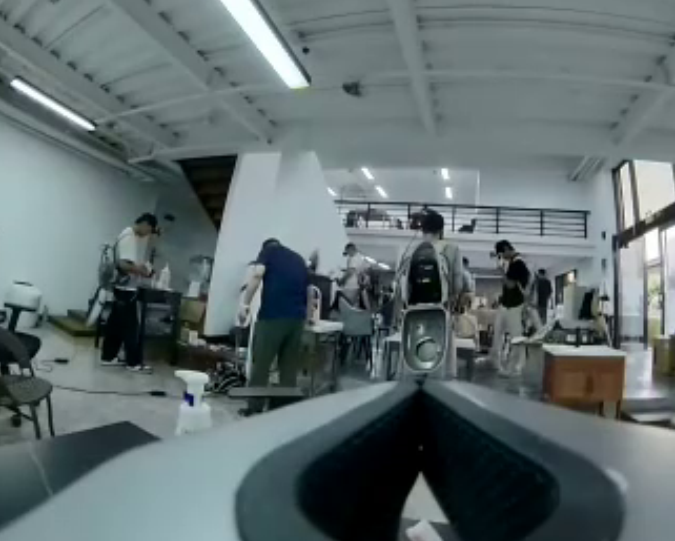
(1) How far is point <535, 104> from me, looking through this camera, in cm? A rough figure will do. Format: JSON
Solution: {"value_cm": 223}
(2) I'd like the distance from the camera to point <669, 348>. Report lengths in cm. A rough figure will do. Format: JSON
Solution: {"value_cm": 263}
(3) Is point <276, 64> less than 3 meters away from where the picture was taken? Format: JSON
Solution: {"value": true}
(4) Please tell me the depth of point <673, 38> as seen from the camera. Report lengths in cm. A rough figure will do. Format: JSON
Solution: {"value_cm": 99}
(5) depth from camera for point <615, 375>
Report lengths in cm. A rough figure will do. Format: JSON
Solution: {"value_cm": 180}
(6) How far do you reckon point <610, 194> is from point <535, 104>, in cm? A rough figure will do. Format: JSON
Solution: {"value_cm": 296}
